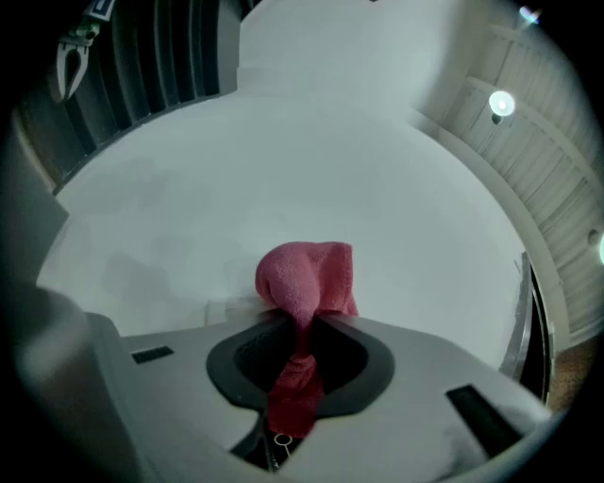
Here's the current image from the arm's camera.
Question: Measure how far the spot at (335, 214) and the spot at (181, 269) are from each other. In mm, please. Return JSON.
Answer: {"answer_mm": 189}

Question: Measure how far the spot at (277, 289) and the spot at (409, 279) are from each other. In mm, please. Return JSON.
Answer: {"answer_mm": 153}

Question: Measure how far the spot at (249, 280) and the spot at (330, 214) are from each other. In mm, please. Return JSON.
Answer: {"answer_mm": 124}

Question: Which is the more faraway one, the spot at (277, 289) or the spot at (249, 280)? Return JSON.
Answer: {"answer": "spot at (249, 280)"}

Question: Can you tell me whether the spot at (181, 269) or the spot at (330, 214) is closer to the camera? Return JSON.
Answer: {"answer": "spot at (181, 269)"}

Question: how far away is the spot at (335, 214) from the camera in this shot
In mm, please. Return JSON.
Answer: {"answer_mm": 182}

Question: Which is the more distant of the spot at (409, 279) and the spot at (205, 192)? Return JSON.
Answer: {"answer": "spot at (205, 192)"}

